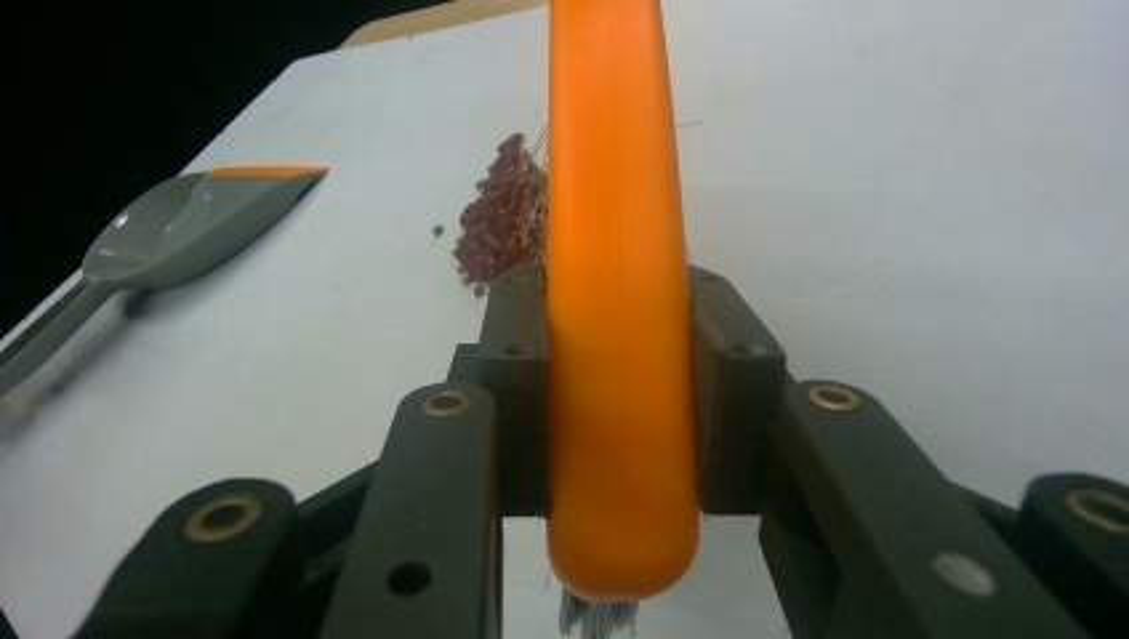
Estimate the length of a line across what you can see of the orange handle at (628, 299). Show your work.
Physical size ≈ 2.2 cm
Endpoints: (549, 301), (688, 299)
Size in the image = sqrt((688 - 549)^2 + (301 - 299)^2) = 139 px
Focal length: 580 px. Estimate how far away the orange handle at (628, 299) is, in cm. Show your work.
Depth = focal length * physical size / size in the image = 580 * 2.2 / 139 = 9.2 cm
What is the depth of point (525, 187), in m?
0.306
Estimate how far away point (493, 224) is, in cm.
30.0
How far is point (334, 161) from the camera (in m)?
0.440
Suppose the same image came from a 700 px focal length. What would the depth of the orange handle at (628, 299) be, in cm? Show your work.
Depth = focal length * physical size / size in the image = 700 * 2.2 / 139 = 11.1 cm
